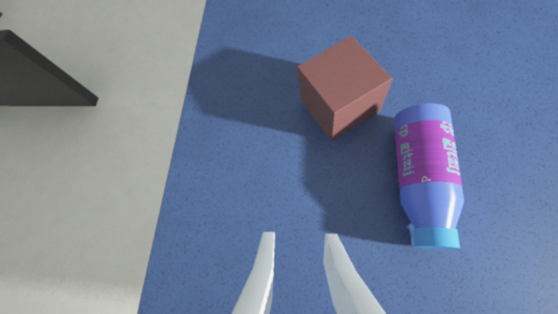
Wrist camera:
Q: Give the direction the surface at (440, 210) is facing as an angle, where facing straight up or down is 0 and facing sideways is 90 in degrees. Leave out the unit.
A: 23
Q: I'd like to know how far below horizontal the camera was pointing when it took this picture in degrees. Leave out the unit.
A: 68
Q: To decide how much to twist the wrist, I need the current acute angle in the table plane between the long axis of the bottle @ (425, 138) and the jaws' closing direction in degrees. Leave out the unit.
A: 88
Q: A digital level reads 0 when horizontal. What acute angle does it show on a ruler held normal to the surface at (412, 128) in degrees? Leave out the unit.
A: 52
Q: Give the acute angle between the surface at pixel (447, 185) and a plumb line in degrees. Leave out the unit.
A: 76
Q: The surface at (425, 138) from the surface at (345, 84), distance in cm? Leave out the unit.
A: 7.5
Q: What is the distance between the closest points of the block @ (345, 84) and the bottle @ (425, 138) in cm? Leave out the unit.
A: 1.8
